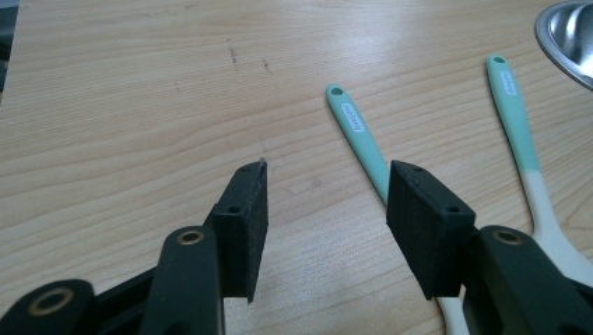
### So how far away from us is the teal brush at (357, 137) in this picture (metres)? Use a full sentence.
The teal brush at (357, 137) appears at a camera distance of 0.177 m.

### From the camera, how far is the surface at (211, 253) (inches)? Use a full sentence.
Measured from the camera, the surface at (211, 253) is 2.5 in away.

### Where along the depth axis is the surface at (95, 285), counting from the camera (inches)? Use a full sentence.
The camera sees the surface at (95, 285) at a depth of 5.4 in.

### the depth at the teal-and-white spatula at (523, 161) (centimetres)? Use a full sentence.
The z-distance from the camera to the teal-and-white spatula at (523, 161) is 17.5 cm.

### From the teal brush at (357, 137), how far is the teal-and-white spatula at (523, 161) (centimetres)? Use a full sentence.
The 3D distance between the teal brush at (357, 137) and the teal-and-white spatula at (523, 161) comes to 9.8 cm.

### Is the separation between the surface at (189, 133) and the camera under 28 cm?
yes

